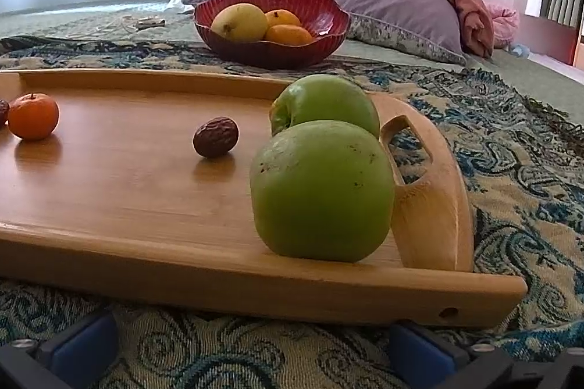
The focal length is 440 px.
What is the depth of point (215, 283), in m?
0.147
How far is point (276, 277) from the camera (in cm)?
14.4
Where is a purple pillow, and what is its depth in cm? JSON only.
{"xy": [396, 13], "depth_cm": 81.0}
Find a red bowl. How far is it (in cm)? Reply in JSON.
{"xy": [318, 13], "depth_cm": 59.6}
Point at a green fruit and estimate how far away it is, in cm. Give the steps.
Pixel: (321, 184)
Endpoints: (250, 191), (394, 191)
Size in pixels = 394 - 250 = 144 px
Physical size: about 5.2 cm
Depth = focal length * physical size / size in pixels = 440 * 5.2 / 144 = 15.9 cm
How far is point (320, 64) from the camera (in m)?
0.551
